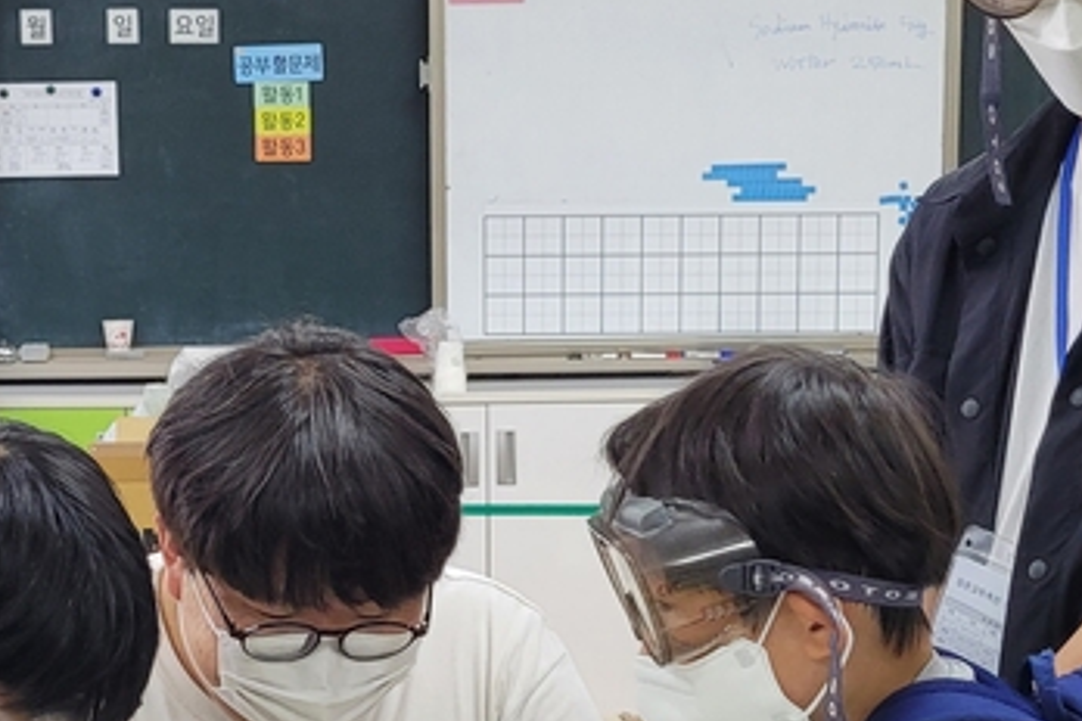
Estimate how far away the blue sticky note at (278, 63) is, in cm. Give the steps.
Edge pixels: (233, 64), (323, 63)
Actual span ~ 19.3 cm
Apparent span = sqrt((323 - 233)**2 + (64 - 63)**2) = 90 px
Focal length ~ 2140 px
Distance from the camera = focal length * actual span / apparent span = 2140 * 19.3 / 90 = 458.9 cm
